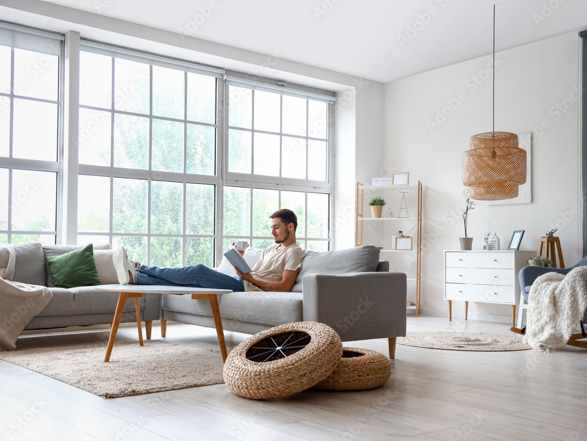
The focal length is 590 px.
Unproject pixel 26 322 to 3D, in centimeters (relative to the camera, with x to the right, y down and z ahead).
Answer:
(-173, 66, 376)

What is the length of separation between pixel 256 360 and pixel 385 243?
182 inches

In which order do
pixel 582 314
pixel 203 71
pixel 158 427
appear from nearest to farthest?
1. pixel 158 427
2. pixel 582 314
3. pixel 203 71

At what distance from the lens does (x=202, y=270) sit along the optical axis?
3688 millimetres

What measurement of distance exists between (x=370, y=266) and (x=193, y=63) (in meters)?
3.39

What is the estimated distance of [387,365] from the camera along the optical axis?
279 cm

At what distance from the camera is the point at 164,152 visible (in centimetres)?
580

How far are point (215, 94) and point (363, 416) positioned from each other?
4.65 metres

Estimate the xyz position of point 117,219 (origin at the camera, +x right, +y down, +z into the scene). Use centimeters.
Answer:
(-165, -1, 548)

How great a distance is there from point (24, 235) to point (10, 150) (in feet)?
2.39

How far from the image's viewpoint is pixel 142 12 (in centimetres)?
515

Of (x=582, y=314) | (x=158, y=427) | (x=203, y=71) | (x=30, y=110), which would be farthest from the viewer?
(x=203, y=71)

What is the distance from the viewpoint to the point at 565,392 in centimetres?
266

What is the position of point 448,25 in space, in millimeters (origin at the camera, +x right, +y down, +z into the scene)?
(1437, -1813, 5491)

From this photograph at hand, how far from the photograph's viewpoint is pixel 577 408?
7.68 ft

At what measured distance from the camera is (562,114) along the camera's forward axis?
18.4 feet

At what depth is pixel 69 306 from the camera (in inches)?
158

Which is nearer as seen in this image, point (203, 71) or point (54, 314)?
point (54, 314)

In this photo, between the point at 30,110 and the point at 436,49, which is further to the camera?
the point at 436,49

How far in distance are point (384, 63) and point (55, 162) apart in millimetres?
3668

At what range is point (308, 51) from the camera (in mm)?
6195

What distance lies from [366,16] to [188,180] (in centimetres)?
232

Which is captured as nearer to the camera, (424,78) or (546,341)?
(546,341)
